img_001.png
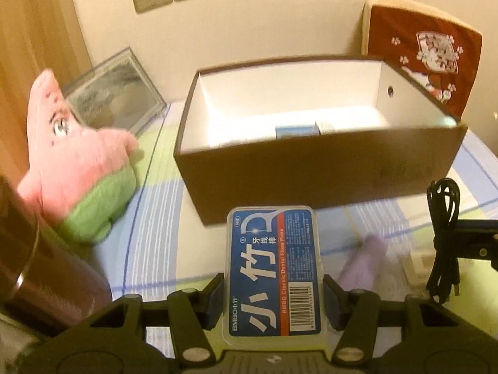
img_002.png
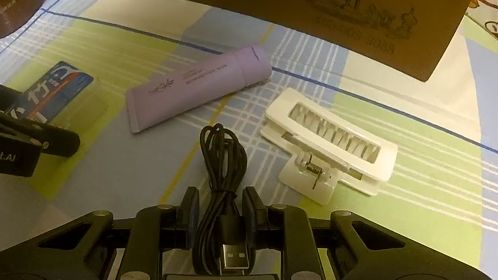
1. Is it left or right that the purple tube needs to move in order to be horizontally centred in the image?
right
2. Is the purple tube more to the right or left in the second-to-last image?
right
